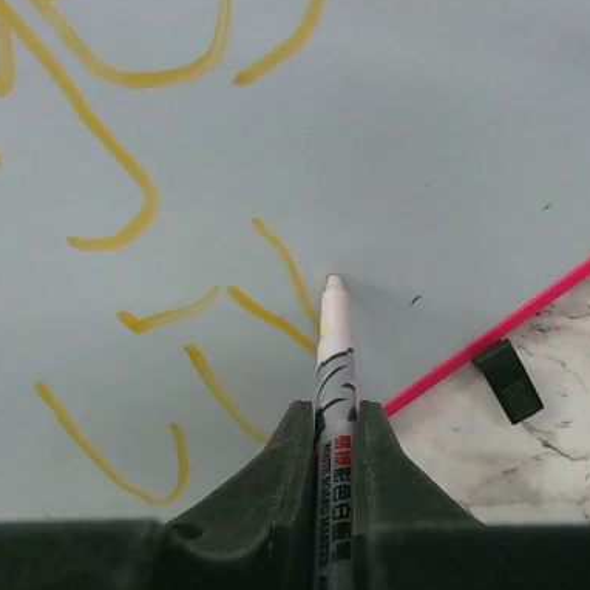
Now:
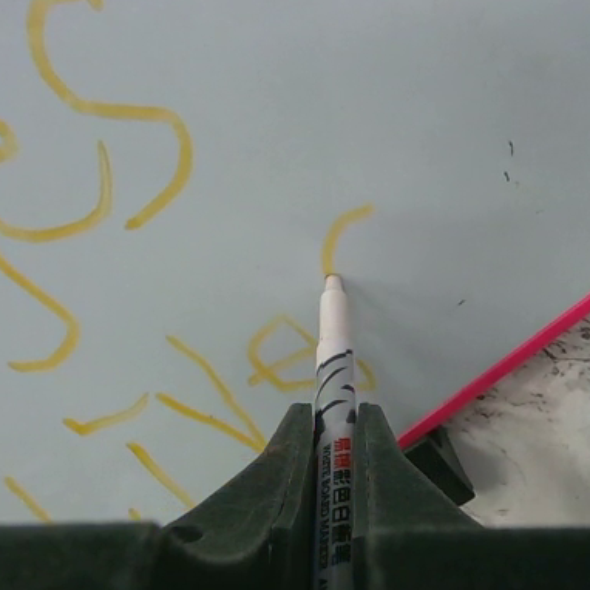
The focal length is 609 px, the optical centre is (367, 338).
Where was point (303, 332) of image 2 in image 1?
[396, 219]
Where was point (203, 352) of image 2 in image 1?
[289, 237]
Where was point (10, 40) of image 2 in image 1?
out of view
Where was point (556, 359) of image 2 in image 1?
out of view
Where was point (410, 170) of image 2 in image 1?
[530, 41]
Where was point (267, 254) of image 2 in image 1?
[376, 124]
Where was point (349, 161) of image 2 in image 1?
[475, 25]
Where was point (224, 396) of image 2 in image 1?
[302, 292]
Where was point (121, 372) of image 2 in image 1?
[195, 257]
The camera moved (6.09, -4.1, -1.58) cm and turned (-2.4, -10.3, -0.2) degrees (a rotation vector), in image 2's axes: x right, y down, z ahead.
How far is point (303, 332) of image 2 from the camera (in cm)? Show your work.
In image 1: (396, 219)
Lens distortion: small
Corrected for the turn = (396, 219) rotated by (2.4, 10.3, 0.2) degrees = (509, 189)
Shift in x = 509 − 303 = 206 px
Pixels from centre = 509 − 367 = 142 px
Depth = (focal length × move right − pixels from centre × move ahead) / shift = (609 × 6.09 − 142 × (-1.58)) / 206 = (3708.81 − (-224.36)) / 206 = 3933.17 / 206 = 19.1 cm
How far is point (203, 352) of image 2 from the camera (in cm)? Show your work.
In image 1: (289, 237)
Lens distortion: small
Corrected for the turn = (289, 237) rotated by (2.4, 10.3, 0.2) degrees = (399, 211)
Shift in x = 399 − 203 = 196 px
Pixels from centre = 399 − 367 = 32 px
Depth = (focal length × move right − pixels from centre × move ahead) / shift = (609 × 6.09 − 32 × (-1.58)) / 196 = (3708.81 − (-50.56)) / 196 = 3759.37 / 196 = 19.2 cm
